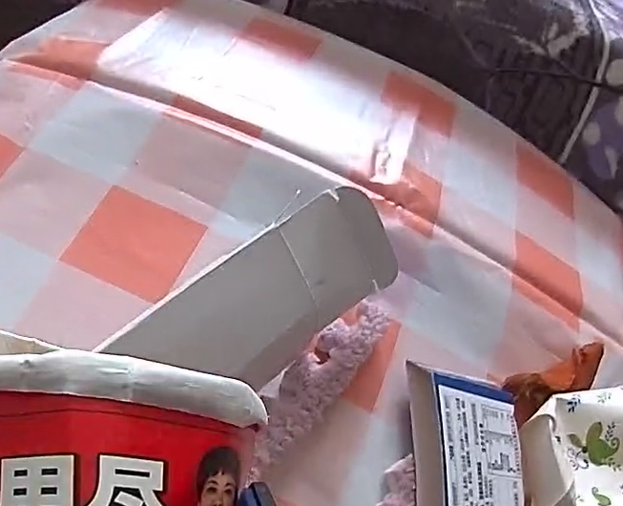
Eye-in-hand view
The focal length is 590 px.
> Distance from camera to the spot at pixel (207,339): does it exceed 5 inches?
Yes
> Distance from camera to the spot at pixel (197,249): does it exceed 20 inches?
No
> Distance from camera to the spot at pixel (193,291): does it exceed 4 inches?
Yes
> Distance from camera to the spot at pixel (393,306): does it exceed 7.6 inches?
Yes
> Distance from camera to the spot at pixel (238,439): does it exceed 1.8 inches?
Yes
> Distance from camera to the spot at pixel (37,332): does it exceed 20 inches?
No
